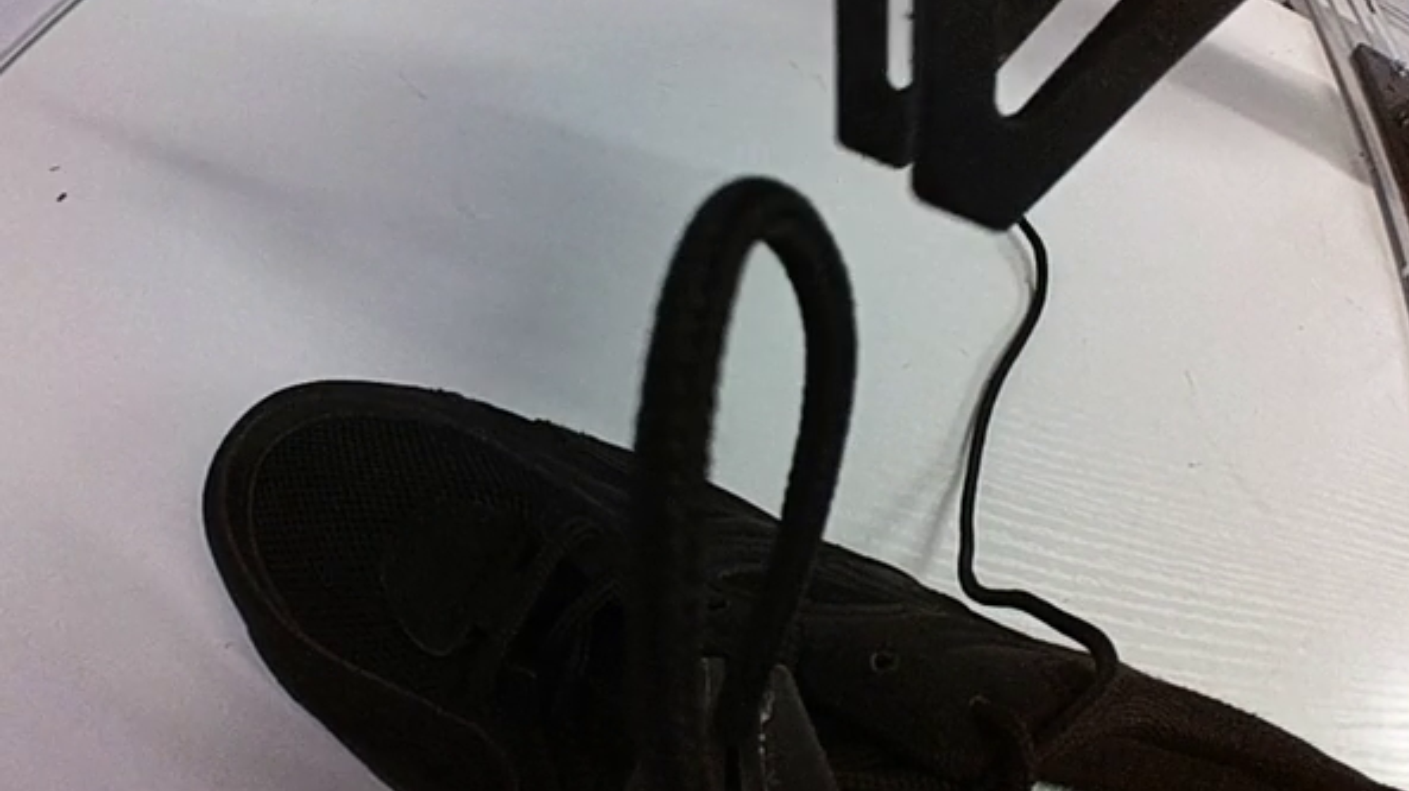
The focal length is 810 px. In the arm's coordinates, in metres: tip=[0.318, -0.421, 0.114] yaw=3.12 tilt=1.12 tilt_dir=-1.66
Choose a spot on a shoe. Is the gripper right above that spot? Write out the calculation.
Shoe: at (440, 580)
Where the gripper would land: (685, 760)
Gap right in the image ≈ -0.049 m
Gap up in the image ≈ 0.022 m
Image right, in the arm's axes = (cos(yaw), sin(yaw)) = (cos(3.12), sin(3.12)) = (-1.000, 0.022)
Image up, in the arm's axes = (-sin(yaw), cos(yaw)) = (-0.022, -1.000)
Move = gap right * image right + gap up * image up = -0.049 * (-1.000, 0.022) + 0.022 * (-0.022, -1.000) = (0.049, -0.023) m
New position = tip + move = (0.318, -0.421) + (0.049, -0.023) = (0.367, -0.444) m
Distance to move = sqrt(0.049^2 + (-0.023)^2) = 0.054 m
Lined up (within 0.02 m)? 0.054 >= 0.02, so no
